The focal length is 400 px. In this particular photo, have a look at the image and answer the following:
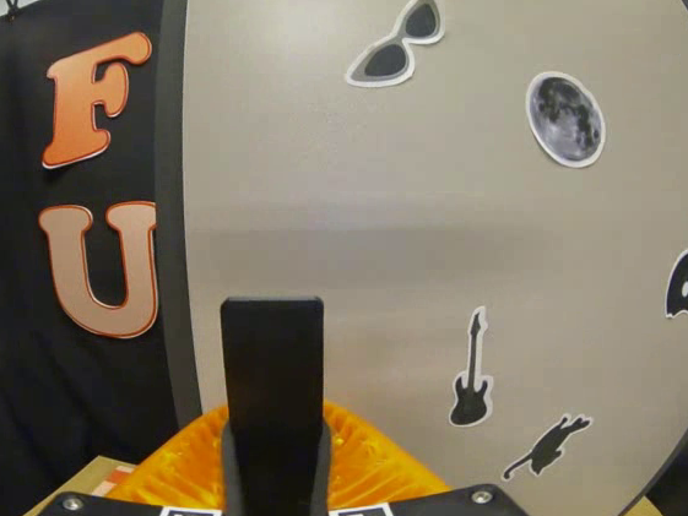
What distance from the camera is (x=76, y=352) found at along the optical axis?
2.158 feet

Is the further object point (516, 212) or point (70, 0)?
point (70, 0)

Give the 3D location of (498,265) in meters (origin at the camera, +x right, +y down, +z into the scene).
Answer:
(0.060, 0.004, 0.148)

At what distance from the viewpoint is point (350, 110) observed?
138mm

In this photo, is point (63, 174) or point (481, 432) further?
point (63, 174)

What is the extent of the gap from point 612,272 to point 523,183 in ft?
0.219

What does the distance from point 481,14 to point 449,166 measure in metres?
0.084

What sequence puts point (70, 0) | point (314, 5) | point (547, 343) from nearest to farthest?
point (314, 5)
point (547, 343)
point (70, 0)

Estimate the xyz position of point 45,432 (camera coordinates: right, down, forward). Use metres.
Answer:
(-0.647, 0.477, 0.642)

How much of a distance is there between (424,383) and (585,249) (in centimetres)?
9.3

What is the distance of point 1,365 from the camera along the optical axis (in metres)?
0.604

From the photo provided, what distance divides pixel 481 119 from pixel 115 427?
88.6 cm

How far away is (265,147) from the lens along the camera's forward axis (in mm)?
138

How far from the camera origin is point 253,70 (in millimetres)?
134

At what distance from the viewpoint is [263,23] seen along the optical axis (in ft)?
0.432

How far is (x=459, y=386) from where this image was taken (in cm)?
15.3

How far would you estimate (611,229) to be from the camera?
0.150 metres

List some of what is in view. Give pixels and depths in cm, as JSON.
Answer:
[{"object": "black upright slab handle", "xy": [272, 392], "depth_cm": 11.5}]
